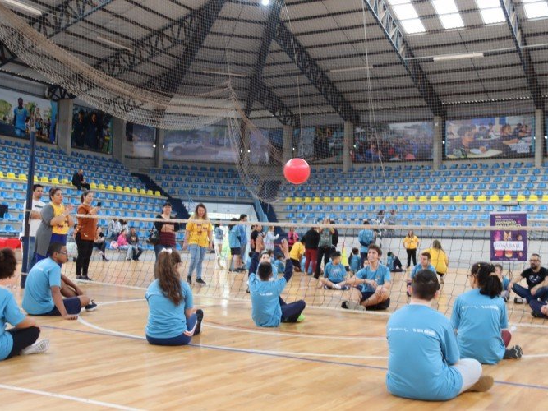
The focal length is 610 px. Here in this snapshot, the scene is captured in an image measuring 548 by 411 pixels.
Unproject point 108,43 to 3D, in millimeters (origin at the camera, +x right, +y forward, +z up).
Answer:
(-6372, 23371, 6198)

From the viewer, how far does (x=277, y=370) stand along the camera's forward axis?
5082 millimetres

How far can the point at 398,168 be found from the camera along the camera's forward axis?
102ft

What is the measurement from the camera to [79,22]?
71.9 feet

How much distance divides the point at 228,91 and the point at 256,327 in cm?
1518

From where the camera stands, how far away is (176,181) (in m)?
33.0

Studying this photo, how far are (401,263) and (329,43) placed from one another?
32.2 feet

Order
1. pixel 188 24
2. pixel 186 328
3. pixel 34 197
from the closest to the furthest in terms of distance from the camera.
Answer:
pixel 186 328 → pixel 34 197 → pixel 188 24

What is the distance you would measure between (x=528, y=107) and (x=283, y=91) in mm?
11273

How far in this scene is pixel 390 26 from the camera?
22675 mm

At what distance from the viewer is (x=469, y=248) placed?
73.7 ft

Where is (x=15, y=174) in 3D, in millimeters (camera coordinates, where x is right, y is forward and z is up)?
(-10202, 23993, 1214)

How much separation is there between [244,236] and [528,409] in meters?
13.6

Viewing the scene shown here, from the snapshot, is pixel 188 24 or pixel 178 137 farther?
pixel 178 137

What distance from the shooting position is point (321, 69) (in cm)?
2722

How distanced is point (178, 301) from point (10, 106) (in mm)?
25372

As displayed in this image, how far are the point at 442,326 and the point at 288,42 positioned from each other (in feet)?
73.1

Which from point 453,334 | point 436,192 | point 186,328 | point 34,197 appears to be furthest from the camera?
point 436,192

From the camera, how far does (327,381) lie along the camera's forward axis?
15.5 feet

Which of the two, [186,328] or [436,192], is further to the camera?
[436,192]

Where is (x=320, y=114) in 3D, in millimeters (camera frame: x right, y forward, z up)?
(2348, 31080, 4634)

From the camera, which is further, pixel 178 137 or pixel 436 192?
pixel 178 137

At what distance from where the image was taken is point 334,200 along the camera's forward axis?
2960cm
